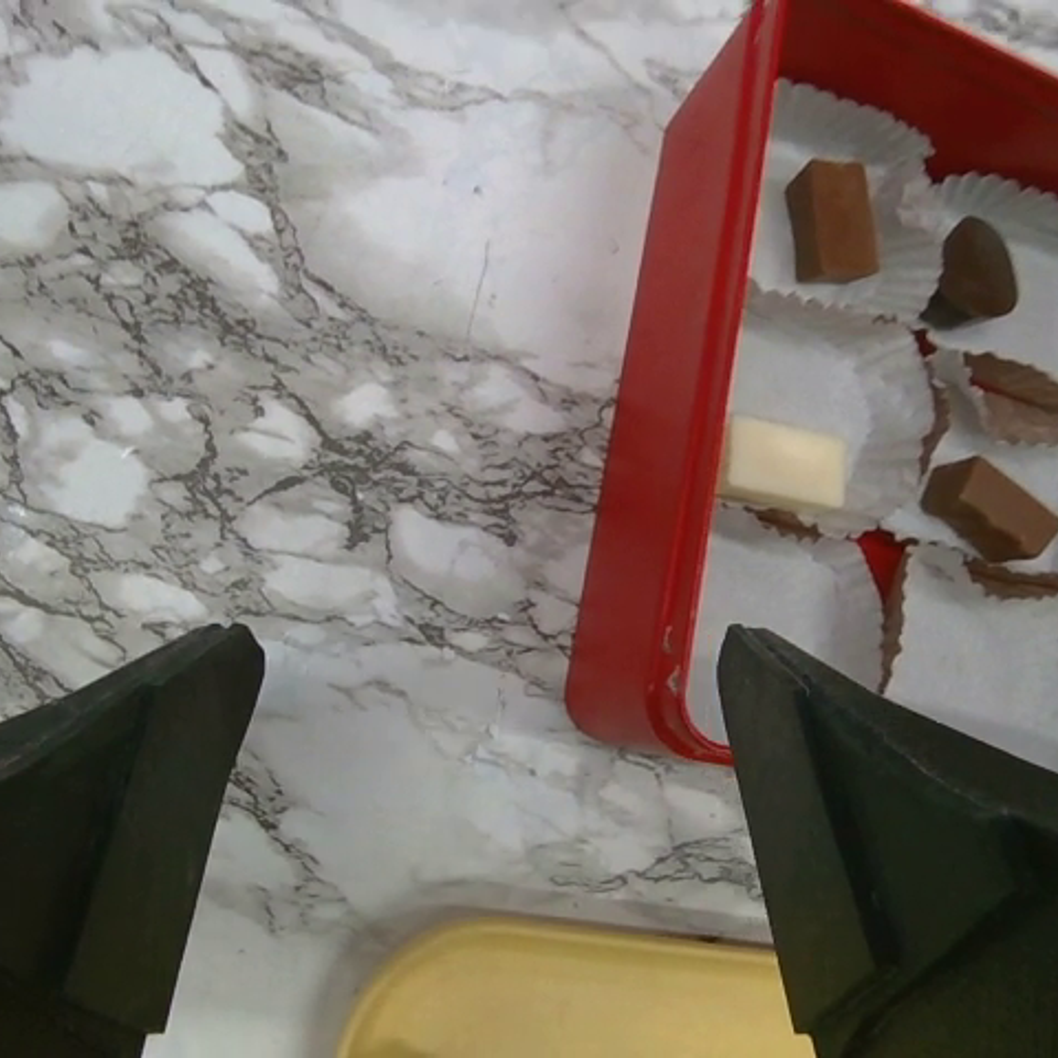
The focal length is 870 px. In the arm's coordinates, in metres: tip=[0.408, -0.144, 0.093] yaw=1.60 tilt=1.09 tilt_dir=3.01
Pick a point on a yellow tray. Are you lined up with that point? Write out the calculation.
Yellow tray: at (486, 986)
Where the gripper would land if it went straight down: (406, 670)
Gap right in the image ≈ 0.021 m
Gap up in the image ≈ -0.078 m
Image right, in the arm's axes = (cos(yaw), sin(yaw)) = (cos(1.60), sin(1.60)) = (-0.029, 1.000)
Image up, in the arm's axes = (-sin(yaw), cos(yaw)) = (-1.000, -0.029)
Move = gap right * image right + gap up * image up = 0.021 * (-0.029, 1.000) + (-0.078) * (-1.000, -0.029) = (0.077, 0.023) m
New position = tip + move = (0.408, -0.144) + (0.077, 0.023) = (0.485, -0.121) m
Distance to move = sqrt(0.077^2 + 0.023^2) = 0.080 m
Lined up (within 0.02 m)? 0.080 >= 0.02, so no
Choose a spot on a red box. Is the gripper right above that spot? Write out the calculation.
Red box: at (995, 115)
Where the gripper would land if it went straight down: (406, 670)
Gap right in the image ≈ 0.159 m
Gap up in the image ≈ 0.157 m
Image right, in the arm's axes = (cos(yaw), sin(yaw)) = (cos(1.60), sin(1.60)) = (-0.029, 1.000)
Image up, in the arm's axes = (-sin(yaw), cos(yaw)) = (-1.000, -0.029)
Move = gap right * image right + gap up * image up = 0.159 * (-0.029, 1.000) + 0.157 * (-1.000, -0.029) = (-0.162, 0.154) m
New position = tip + move = (0.408, -0.144) + (-0.162, 0.154) = (0.246, 0.010) m
Distance to move = sqrt((-0.162)^2 + 0.154^2) = 0.224 m
Lined up (within 0.02 m)? 0.224 >= 0.02, so no
